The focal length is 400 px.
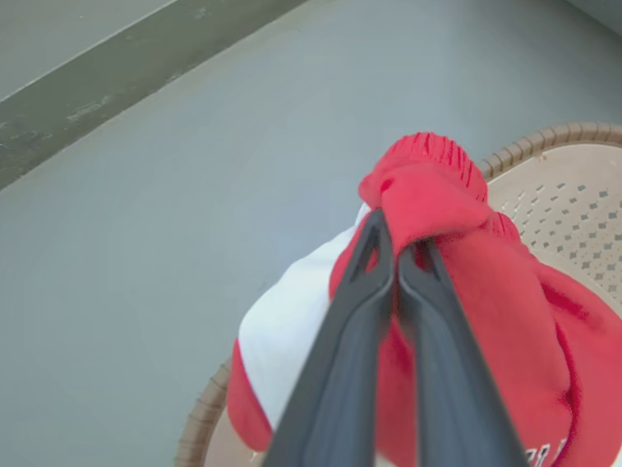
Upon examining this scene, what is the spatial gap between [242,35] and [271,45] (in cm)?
3.6

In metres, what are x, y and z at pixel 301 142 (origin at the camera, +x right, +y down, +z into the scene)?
(-0.009, -0.092, 0.403)

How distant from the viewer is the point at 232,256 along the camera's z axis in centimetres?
37.2

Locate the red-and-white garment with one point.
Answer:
[513,328]

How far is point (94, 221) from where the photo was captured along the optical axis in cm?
41.2

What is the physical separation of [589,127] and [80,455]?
1.368 feet

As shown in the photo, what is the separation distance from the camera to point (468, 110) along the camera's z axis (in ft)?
1.246

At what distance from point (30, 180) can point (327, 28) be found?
0.352 m

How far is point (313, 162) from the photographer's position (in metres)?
0.392

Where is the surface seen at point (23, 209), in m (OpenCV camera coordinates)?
(-0.278, -0.025, 0.433)

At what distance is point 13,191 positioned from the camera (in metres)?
0.445

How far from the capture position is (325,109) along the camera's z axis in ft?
1.351

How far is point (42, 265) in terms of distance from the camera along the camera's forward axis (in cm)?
40.5

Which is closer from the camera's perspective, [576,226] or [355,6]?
[576,226]

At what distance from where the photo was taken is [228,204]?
39.3 centimetres

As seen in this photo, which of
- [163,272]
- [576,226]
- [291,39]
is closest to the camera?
[576,226]

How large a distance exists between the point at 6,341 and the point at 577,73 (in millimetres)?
596

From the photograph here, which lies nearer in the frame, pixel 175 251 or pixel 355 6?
pixel 175 251
